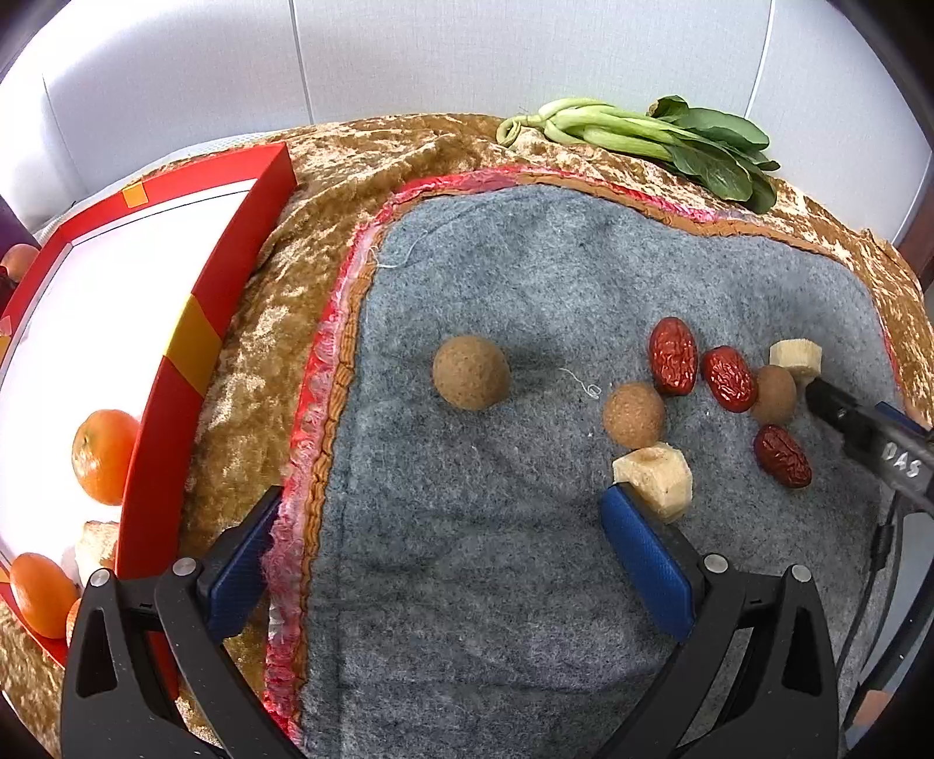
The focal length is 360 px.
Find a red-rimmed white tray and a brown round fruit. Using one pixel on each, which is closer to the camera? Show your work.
Red-rimmed white tray: pixel (163, 227), depth ≈ 15.9 cm
Brown round fruit: pixel (471, 378), depth ≈ 10.0 cm
Comparison: 10.0 < 15.9
Closer: brown round fruit
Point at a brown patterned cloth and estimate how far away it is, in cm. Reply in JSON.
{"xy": [348, 167], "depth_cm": 18.3}
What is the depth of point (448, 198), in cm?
14.6
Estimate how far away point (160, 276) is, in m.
0.14
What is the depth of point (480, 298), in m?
0.12
